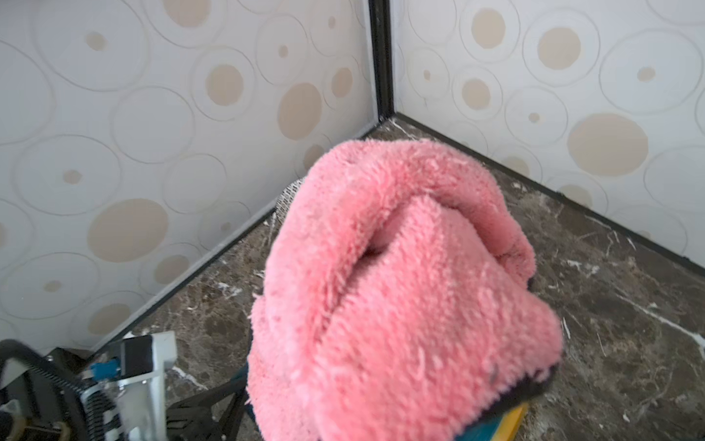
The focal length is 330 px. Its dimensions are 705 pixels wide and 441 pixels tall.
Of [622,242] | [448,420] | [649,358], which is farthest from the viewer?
[622,242]

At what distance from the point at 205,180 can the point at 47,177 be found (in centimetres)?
19.5

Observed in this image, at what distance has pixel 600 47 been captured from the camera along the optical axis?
1.356 feet

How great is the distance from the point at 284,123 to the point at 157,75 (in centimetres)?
22.3

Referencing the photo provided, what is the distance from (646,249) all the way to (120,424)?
0.683 m

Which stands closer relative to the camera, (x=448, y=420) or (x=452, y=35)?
(x=448, y=420)

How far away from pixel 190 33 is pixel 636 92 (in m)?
0.596

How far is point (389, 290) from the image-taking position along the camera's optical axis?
71 millimetres

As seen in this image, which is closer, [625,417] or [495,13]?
[625,417]

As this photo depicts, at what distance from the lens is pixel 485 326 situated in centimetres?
6.6

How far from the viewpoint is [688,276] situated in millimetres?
451

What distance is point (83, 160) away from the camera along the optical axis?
0.420 meters

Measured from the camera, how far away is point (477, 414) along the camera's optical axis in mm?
62

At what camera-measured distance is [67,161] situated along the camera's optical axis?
40.8cm

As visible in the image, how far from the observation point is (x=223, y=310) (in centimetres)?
52.0

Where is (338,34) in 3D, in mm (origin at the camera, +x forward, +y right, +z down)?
(600, -25, -324)

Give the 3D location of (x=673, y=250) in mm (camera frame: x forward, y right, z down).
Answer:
(492, 503, 43)

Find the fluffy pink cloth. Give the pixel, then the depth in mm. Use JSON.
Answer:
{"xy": [395, 283], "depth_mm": 71}
